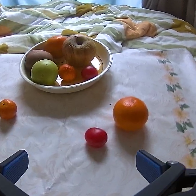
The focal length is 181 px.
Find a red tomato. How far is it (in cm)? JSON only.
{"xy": [96, 137], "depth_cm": 25.6}
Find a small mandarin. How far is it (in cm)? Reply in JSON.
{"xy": [7, 109], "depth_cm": 29.5}
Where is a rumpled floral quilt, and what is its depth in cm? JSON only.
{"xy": [54, 16], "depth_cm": 100.6}
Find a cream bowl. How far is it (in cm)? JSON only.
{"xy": [108, 57], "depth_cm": 36.1}
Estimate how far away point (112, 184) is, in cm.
22.7
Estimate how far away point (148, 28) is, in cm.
84.8
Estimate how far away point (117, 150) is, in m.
0.26
